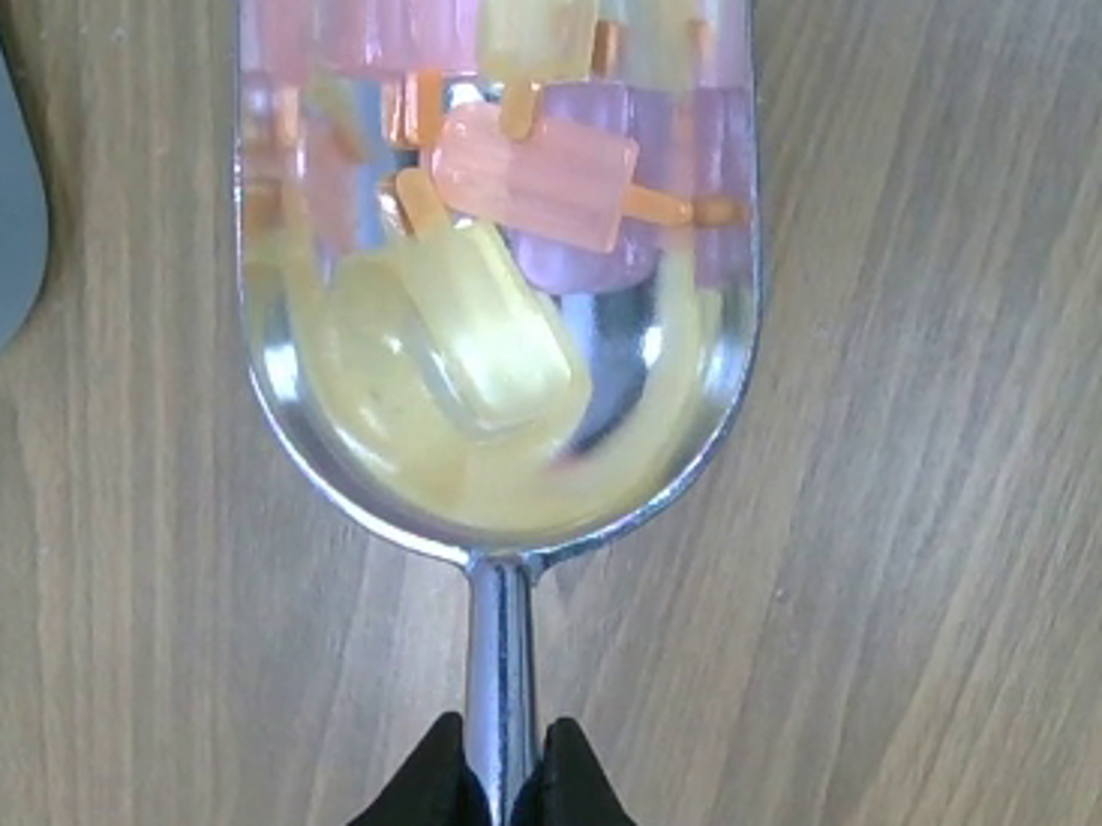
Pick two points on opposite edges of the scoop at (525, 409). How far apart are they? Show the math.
Physical size ≈ 5.2 cm
Endpoints: (265, 409), (734, 409)
Size in the image = 734 - 265 = 469 px
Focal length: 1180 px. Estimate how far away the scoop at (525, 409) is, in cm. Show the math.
Distance = focal length * physical size / size in the image = 1180 * 5.2 / 469 = 13.1 cm
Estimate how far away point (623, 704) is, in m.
0.28
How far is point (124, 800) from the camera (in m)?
0.30
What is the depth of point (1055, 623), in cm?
25.6
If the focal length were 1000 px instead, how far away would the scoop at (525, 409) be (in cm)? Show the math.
Distance = focal length * physical size / size in the image = 1000 * 5.2 / 469 = 11.1 cm
